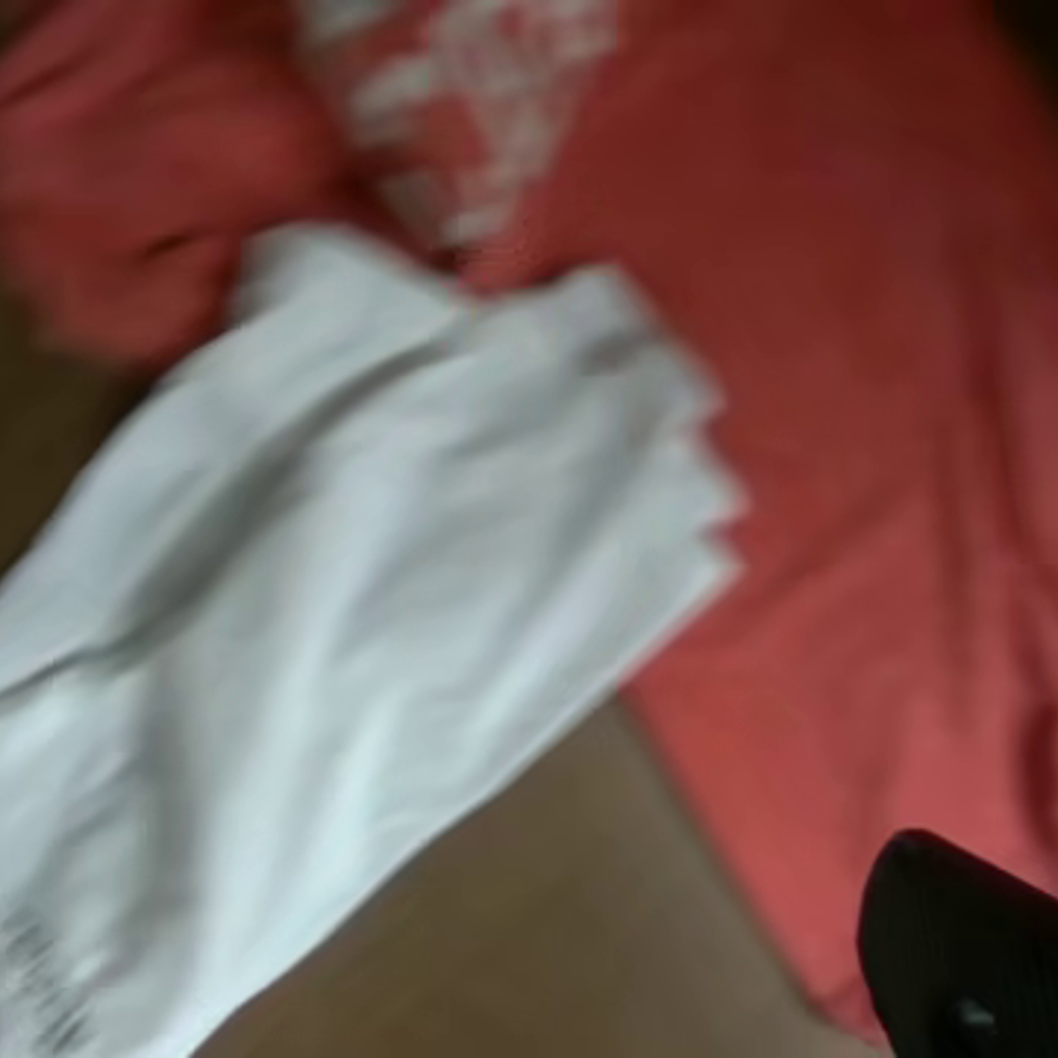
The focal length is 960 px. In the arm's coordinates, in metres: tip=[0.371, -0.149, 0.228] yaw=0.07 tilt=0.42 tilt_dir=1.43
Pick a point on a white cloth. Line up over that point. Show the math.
White cloth: at (374, 553)
Spot straight below the gripper: (361, 625)
Gap right in the picture ≈ 0.005 m
Gap up in the picture ≈ 0.023 m
Picture right, in the arm's axes = (cos(yaw), sin(yaw)) = (cos(0.07), sin(0.07)) = (0.998, 0.070)
Picture up, in the arm's axes = (-sin(yaw), cos(yaw)) = (-0.070, 0.998)
Move = gap right × picture right + gap up × picture up = 0.005 × (0.998, 0.070) + 0.023 × (-0.070, 0.998) = (0.003, 0.023) m
New position = tip + move = (0.371, -0.149) + (0.003, 0.023) = (0.374, -0.126) m
Distance to move = √(0.003² + 0.023²) = 0.023 m
Lined up to begin with (within 0.02 m)? 0.023 ≥ 0.02, so no
